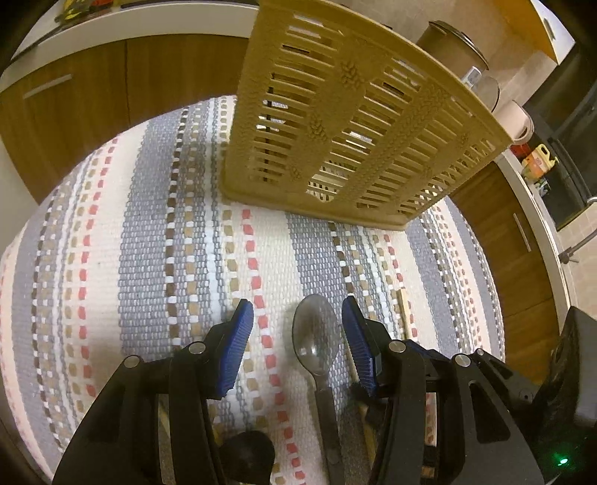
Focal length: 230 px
What's the distance between the grey spoon at pixel [315, 337] and pixel [234, 332] in mm?
Around 67 millimetres.
For this image, determine the depth of pixel [234, 332]. Report lengths in mm.
Around 89 millimetres.
Give me the direct distance from pixel [281, 415] to pixel [368, 349]. Report lengths in mm.
Around 84 millimetres.
quick q: the grey spoon at pixel [315, 337] under 61 millimetres from the cam? (Y/N)
N.
